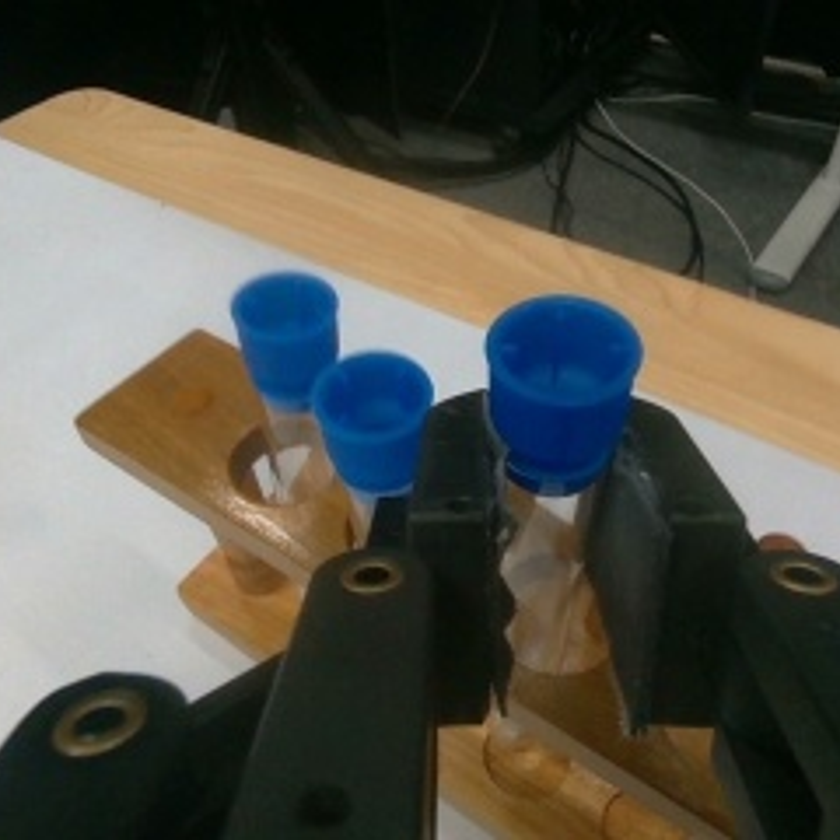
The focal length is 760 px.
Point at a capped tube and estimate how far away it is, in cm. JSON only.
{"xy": [554, 474], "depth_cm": 7.4}
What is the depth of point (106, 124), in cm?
47.6
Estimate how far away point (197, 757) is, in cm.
5.6
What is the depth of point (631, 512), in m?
0.075
